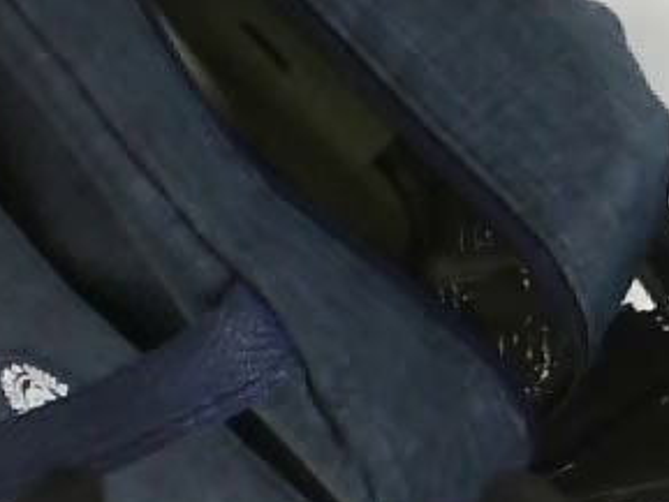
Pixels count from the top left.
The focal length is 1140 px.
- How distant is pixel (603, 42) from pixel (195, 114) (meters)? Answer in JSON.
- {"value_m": 0.088}
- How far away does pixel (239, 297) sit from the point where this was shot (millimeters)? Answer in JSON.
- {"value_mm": 191}
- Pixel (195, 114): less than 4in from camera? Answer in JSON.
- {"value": false}
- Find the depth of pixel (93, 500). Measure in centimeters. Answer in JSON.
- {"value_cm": 11.1}
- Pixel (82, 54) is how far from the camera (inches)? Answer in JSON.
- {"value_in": 7.4}
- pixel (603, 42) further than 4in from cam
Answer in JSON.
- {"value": true}
